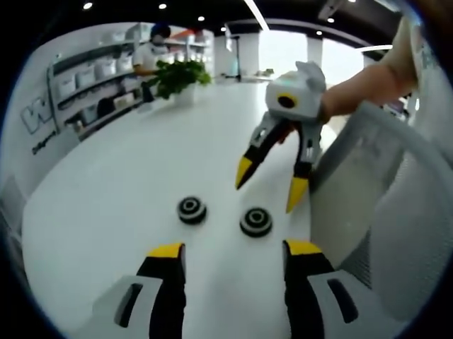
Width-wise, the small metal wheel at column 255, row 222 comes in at 4 centimeters.
